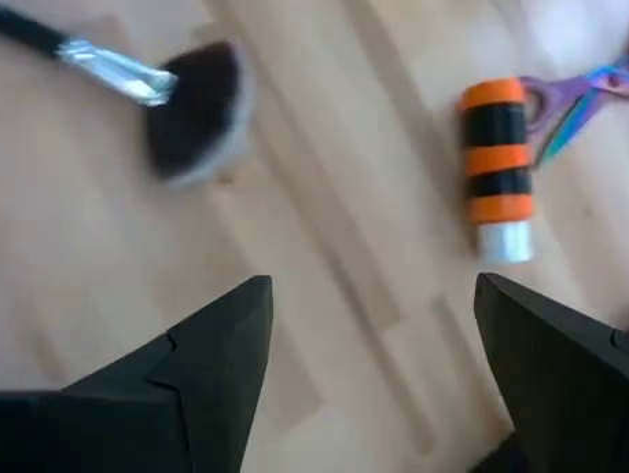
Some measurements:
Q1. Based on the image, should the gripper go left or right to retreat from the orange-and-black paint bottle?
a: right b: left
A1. b

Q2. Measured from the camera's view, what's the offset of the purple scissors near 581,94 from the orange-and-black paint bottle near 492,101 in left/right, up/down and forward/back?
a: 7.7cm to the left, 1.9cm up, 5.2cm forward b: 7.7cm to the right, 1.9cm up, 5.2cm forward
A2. b

